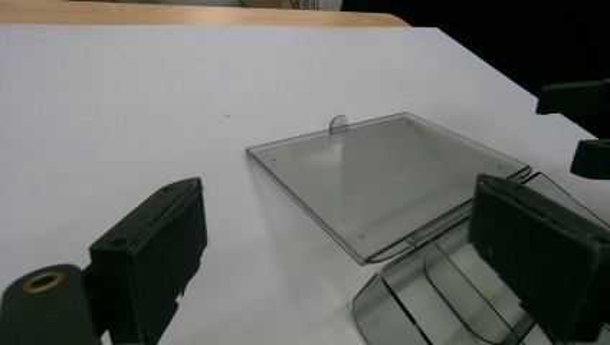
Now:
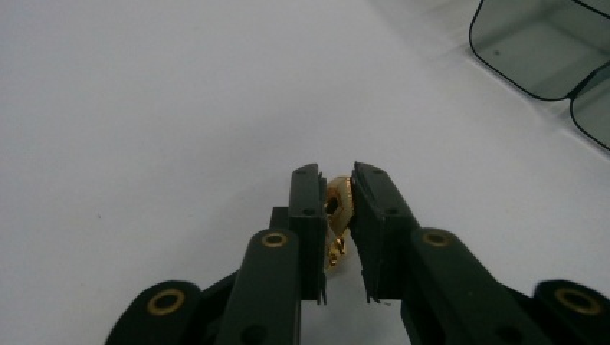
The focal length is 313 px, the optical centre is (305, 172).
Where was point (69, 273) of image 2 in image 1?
out of view
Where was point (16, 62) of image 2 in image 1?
out of view
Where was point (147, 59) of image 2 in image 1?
out of view
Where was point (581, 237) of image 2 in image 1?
out of view
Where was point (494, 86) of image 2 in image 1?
out of view
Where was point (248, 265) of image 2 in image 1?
on the gripper
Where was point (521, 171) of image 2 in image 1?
out of view
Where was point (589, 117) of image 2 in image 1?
out of view
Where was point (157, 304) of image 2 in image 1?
on the gripper
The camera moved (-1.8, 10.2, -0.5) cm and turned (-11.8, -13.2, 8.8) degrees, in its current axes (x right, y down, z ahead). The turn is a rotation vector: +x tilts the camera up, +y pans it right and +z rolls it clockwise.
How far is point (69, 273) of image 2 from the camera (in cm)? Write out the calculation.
In image 1: out of view, so can't triangulate
Estimated depth ≈ 11.5 cm
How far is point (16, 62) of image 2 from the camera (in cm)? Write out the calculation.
In image 1: out of view, so can't triangulate
Estimated depth ≈ 17.8 cm
